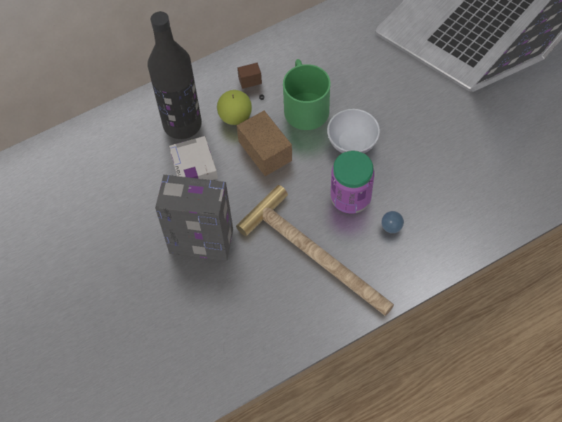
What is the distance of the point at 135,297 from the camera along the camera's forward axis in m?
1.550

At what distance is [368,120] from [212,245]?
0.394 metres

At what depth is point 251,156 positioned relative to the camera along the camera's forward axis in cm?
167.3

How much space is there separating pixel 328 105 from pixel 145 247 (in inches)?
17.10

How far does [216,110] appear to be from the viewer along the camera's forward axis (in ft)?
5.691

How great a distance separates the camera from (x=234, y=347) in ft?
4.925

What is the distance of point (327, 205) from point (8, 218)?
58.4 cm

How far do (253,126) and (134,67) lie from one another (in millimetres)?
516

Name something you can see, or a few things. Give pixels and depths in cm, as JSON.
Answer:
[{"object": "mug", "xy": [306, 89], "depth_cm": 173.6}]

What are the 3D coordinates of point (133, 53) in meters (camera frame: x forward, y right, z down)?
(2.001, -0.330, -0.354)

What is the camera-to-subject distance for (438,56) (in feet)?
5.803

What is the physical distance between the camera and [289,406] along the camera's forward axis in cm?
239.6

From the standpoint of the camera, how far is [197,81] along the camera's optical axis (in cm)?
176.9

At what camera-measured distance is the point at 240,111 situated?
65.78 inches

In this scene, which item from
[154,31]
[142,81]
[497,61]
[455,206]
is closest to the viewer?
[154,31]

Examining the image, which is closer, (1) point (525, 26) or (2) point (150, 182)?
(2) point (150, 182)

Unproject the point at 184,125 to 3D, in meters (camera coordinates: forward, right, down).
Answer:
(1.667, -0.180, -0.159)

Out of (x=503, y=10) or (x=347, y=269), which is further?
(x=503, y=10)
